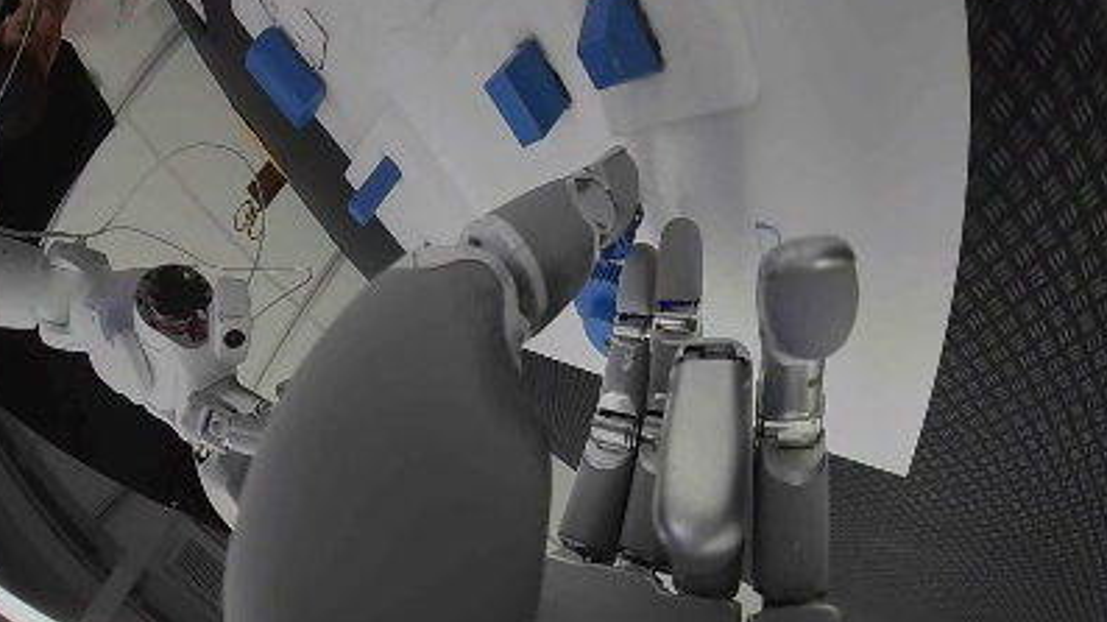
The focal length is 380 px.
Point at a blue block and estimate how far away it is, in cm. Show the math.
Location: (525, 90)
Edges: (507, 60), (550, 125)
Apparent size = sqrt((550 - 507)^2 + (125 - 60)^2) = 78 px
Actual size: about 2.1 cm
Distance from the camera = focal length * actual size / apparent size = 380 * 2.1 / 78 = 10.2 cm
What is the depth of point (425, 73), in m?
0.156
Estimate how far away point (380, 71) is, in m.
0.175
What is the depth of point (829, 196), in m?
0.087
